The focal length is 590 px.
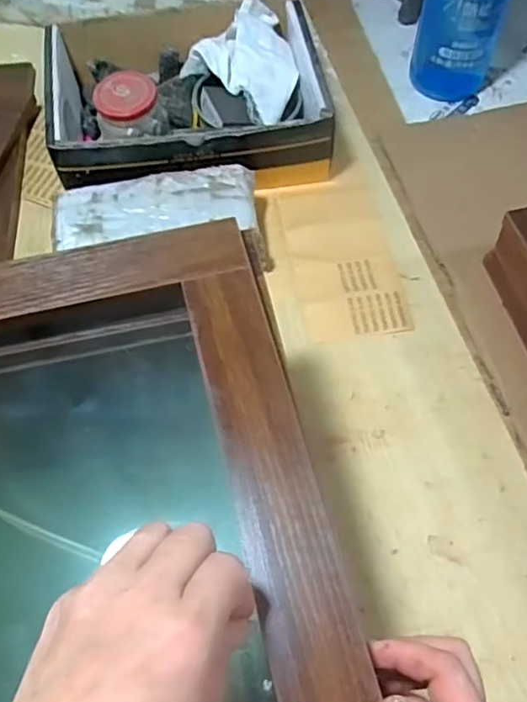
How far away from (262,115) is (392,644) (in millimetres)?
610

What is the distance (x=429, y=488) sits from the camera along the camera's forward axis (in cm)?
52.4

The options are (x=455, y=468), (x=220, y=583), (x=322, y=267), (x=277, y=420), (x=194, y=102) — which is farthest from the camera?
(x=194, y=102)

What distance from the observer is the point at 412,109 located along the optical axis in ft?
2.668

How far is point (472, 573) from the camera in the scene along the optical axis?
48.4 centimetres

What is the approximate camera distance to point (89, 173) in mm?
660

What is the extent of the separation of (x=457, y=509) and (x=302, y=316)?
0.247 meters

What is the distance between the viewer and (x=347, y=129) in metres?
0.771

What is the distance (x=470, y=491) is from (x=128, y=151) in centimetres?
49.7

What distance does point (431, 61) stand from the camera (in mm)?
782

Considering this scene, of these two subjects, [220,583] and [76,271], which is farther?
[76,271]

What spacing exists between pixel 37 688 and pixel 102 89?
22.99 inches

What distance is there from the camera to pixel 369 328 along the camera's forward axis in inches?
24.18

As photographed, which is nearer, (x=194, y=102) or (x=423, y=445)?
(x=423, y=445)

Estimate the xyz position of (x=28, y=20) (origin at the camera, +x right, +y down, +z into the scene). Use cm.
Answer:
(-33.0, -46.3, 88.0)

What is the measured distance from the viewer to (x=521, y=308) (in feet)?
1.980

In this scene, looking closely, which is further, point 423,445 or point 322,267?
point 322,267

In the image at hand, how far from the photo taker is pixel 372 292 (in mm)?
635

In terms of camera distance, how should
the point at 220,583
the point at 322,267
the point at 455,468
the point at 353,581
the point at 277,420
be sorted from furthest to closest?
the point at 322,267 > the point at 455,468 > the point at 353,581 > the point at 277,420 > the point at 220,583

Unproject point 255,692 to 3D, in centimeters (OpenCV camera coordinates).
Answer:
(-0.4, 15.8, 26.4)

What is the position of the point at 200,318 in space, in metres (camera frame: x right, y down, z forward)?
(-0.038, -0.020, 0.368)

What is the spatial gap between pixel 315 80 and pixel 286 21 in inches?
5.25

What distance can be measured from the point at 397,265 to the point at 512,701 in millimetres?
428
